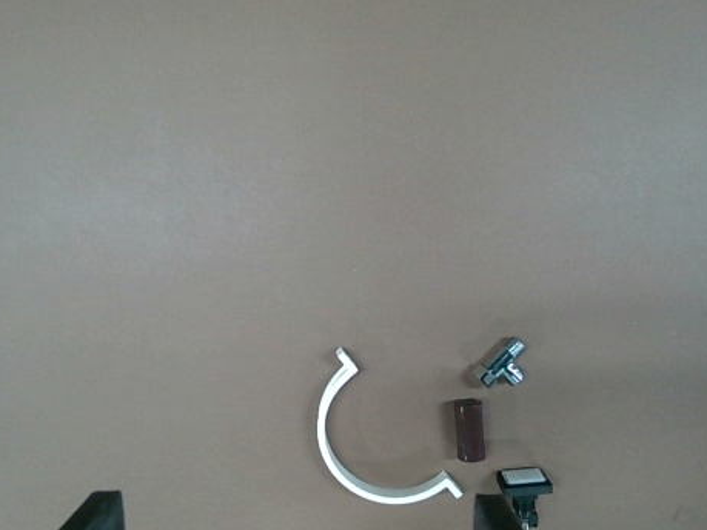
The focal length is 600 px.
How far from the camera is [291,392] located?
0.62 meters

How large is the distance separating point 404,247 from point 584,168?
202mm

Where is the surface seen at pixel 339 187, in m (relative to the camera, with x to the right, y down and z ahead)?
(-0.015, -0.079, 0.621)

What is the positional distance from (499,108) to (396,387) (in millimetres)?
307

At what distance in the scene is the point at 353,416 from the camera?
628mm

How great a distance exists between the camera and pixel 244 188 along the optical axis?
2.027 feet

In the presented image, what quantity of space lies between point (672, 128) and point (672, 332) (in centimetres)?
21.1

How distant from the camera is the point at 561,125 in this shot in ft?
2.05

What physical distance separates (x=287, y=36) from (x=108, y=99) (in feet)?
0.63

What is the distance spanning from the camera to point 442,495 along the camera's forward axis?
634mm

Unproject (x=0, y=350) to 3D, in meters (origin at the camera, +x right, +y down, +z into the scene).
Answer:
(-0.375, 0.091, 0.616)

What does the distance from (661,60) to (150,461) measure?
0.68 m

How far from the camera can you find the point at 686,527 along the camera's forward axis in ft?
2.11

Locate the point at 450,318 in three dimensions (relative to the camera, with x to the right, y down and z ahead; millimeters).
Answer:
(101, 56, 628)

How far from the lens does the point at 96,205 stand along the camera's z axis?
0.61 meters

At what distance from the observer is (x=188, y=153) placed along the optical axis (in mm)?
615

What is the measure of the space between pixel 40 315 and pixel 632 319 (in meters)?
0.62

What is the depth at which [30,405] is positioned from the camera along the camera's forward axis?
0.62m
